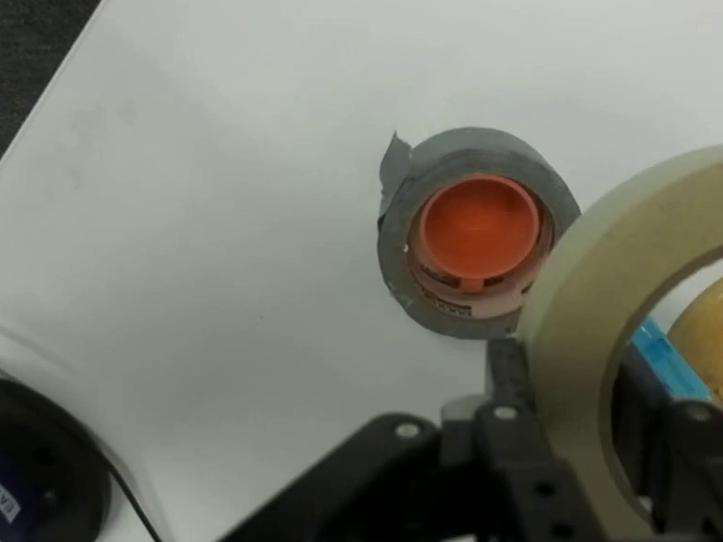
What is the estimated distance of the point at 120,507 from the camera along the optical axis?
46.8 cm

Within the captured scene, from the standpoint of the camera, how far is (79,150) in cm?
38.0

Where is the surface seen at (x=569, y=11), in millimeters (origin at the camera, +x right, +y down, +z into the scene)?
(105, -130, 340)

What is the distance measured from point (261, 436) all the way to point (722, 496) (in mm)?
377

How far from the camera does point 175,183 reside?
1.258ft

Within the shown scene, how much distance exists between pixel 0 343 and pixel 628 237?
398mm

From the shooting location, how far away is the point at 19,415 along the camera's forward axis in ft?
1.390

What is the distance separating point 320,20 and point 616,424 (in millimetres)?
267

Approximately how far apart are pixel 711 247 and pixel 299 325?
0.300 metres

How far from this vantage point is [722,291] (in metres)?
0.380

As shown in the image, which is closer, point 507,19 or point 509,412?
point 509,412

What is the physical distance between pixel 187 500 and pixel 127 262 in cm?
16.9

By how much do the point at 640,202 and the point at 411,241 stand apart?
0.215m

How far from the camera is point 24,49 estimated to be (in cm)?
113.5

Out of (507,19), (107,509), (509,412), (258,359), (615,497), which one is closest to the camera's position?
(509,412)

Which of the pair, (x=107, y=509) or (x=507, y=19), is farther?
(x=107, y=509)

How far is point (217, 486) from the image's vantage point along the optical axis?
45.8 centimetres

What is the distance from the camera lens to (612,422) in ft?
0.487

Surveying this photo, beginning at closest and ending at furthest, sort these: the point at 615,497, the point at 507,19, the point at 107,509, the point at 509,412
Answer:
the point at 509,412 < the point at 615,497 < the point at 507,19 < the point at 107,509

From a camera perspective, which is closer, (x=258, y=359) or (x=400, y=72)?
(x=400, y=72)

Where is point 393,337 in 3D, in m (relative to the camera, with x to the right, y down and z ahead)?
(0.020, 0.040, 0.412)

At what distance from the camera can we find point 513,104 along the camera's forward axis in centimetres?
35.8

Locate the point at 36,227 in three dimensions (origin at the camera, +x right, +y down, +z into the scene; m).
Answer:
(-0.177, -0.024, 0.398)
